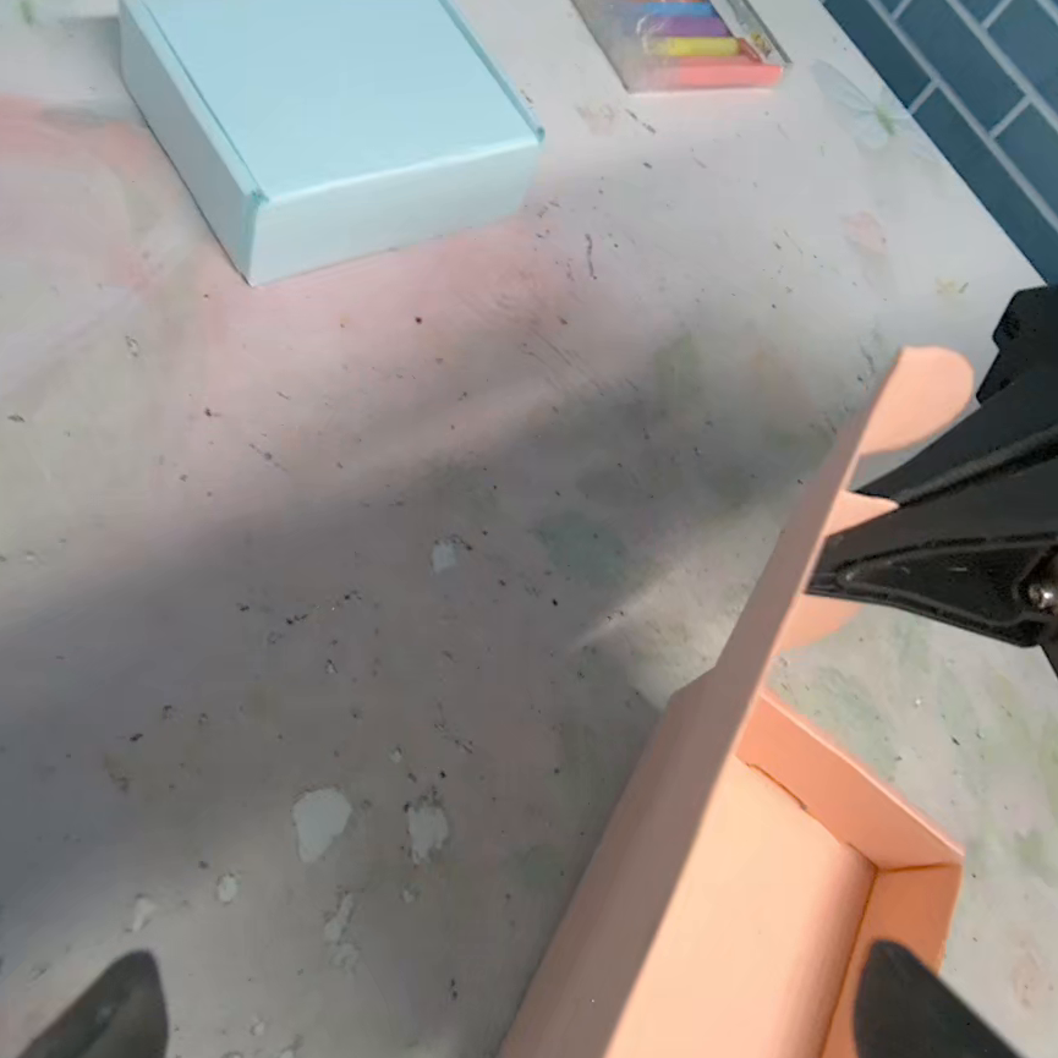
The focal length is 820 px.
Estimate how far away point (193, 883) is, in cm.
24.4
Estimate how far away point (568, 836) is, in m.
0.29
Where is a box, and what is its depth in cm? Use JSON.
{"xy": [335, 116], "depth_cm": 34.2}
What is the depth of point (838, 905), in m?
0.31
